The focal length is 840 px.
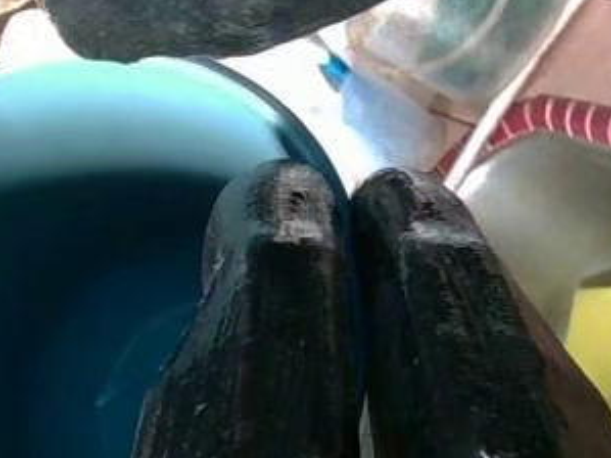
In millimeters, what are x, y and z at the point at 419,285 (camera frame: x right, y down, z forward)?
(10, 5, 71)

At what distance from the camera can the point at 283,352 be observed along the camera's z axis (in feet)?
0.21

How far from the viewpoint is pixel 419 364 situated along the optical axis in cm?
6.5

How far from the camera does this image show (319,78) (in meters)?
0.52

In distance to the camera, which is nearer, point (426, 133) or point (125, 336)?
point (125, 336)

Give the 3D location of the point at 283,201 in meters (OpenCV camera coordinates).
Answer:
(-0.002, -0.003, 0.083)

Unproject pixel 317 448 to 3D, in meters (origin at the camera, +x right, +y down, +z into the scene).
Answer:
(0.001, 0.015, 0.060)

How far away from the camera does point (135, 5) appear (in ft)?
0.27

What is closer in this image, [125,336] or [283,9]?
[283,9]

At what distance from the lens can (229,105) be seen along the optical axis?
0.11 meters

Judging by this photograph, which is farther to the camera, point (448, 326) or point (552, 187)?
point (552, 187)

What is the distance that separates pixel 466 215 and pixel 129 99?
60 mm

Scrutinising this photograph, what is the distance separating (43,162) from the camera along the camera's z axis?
13.7cm

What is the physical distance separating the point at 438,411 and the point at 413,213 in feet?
0.08

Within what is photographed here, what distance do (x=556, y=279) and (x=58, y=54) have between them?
1.553 feet

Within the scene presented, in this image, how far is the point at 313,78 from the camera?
51.5 centimetres

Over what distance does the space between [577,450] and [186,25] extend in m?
0.05

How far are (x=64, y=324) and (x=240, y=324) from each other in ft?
0.37

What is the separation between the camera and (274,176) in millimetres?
90

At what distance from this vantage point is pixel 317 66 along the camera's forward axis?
20.11 inches

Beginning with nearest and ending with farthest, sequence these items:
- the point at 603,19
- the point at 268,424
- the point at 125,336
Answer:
the point at 268,424, the point at 125,336, the point at 603,19

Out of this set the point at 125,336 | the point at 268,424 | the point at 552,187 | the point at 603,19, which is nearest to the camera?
the point at 268,424

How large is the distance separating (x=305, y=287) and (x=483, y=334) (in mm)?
15
